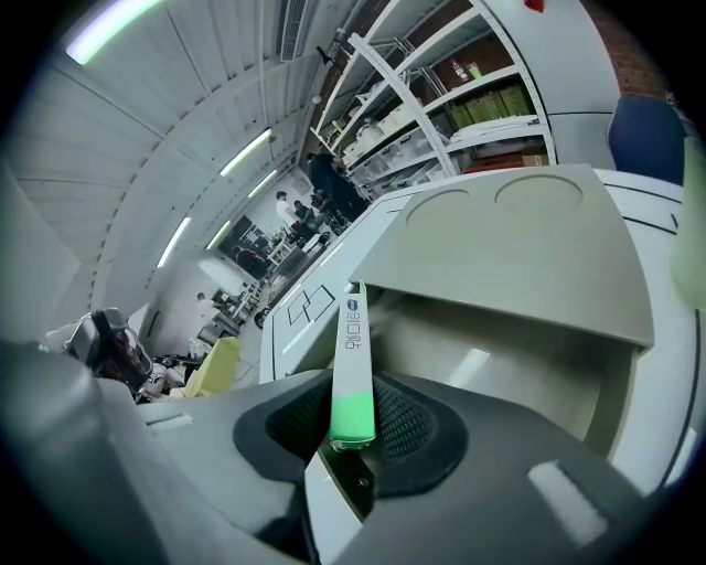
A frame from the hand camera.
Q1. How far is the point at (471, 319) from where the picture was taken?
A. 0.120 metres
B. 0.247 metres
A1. A

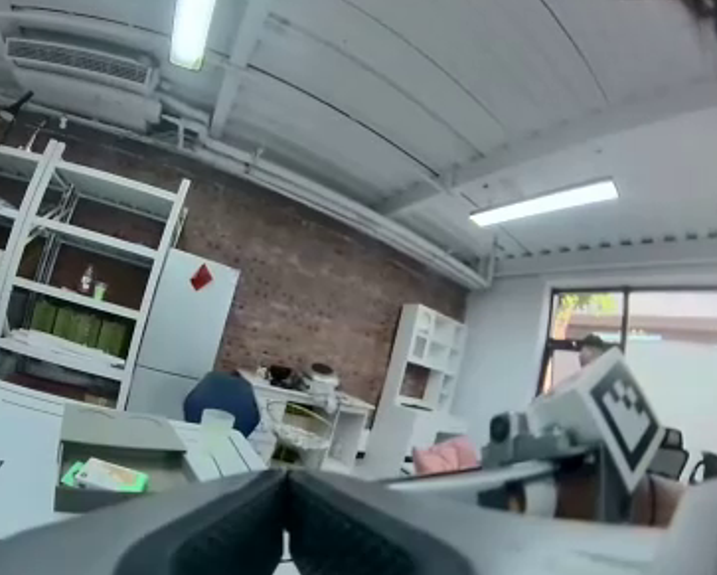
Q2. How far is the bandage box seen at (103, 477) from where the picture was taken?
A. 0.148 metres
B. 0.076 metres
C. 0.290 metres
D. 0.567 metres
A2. C

